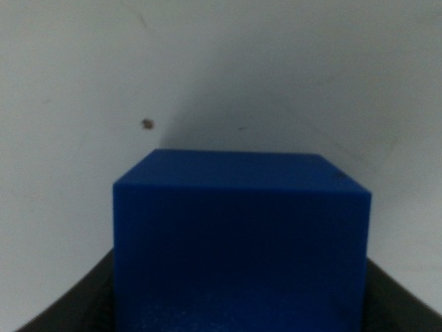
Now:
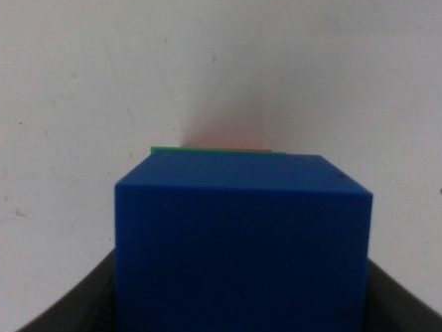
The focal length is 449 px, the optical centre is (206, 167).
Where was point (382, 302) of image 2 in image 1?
on the gripper
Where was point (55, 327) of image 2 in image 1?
on the gripper
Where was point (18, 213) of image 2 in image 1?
out of view
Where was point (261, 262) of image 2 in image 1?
moved
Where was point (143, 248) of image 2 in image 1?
moved
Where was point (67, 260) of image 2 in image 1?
out of view
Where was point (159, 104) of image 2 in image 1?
out of view
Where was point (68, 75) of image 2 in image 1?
out of view
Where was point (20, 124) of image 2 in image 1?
out of view
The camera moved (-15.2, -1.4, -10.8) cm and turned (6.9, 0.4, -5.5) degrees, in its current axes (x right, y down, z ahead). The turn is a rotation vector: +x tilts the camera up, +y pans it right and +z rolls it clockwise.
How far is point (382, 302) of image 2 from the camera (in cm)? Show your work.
Same point in image 1: it moves with the camera, so can't triangulate
Depth: about 8.9 cm
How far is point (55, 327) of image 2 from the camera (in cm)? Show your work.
Same point in image 1: it moves with the camera, so can't triangulate
Depth: about 7.9 cm
